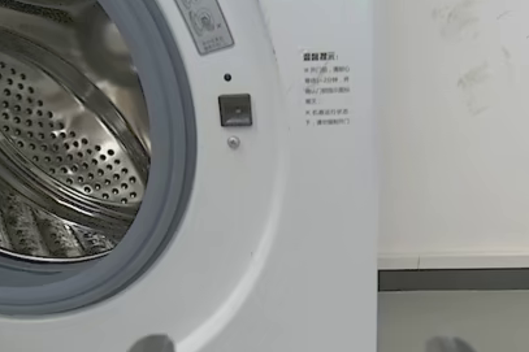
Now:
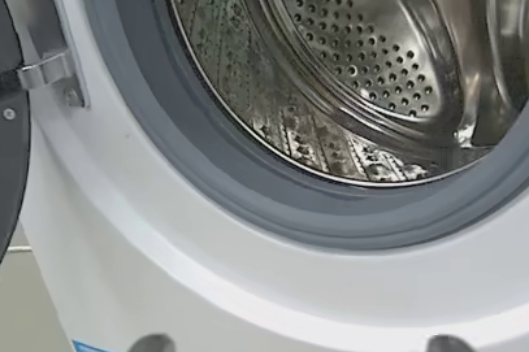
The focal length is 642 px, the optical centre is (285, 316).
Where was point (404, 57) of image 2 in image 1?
[106, 155]
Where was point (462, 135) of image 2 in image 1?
hidden
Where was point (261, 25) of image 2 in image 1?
out of view
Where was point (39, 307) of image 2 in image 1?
out of view
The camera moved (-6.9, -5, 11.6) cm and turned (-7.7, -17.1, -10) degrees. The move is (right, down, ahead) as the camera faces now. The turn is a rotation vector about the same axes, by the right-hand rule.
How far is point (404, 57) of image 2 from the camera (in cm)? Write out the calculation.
Match in image 1: (106, 155)
Lens distortion: small
Corrected for the turn = (106, 155) rotated by (7.7, 17.1, 10) degrees = (336, 53)
Shift in x = 336 - 404 = -68 px
Pixels from centre = 336 - 285 = 51 px
Depth = (focal length * move right - pixels from centre * move ahead) / shift = (642 * (-6.9) - 51 * 11.6) / (-68) = (-4429.8 - 591.6) / (-68) = -5021.4 / (-68) = 73.8 cm
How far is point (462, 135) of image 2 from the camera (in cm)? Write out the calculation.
Match in image 1: hidden, so can't triangulate
Depth by eye: about 75.0 cm
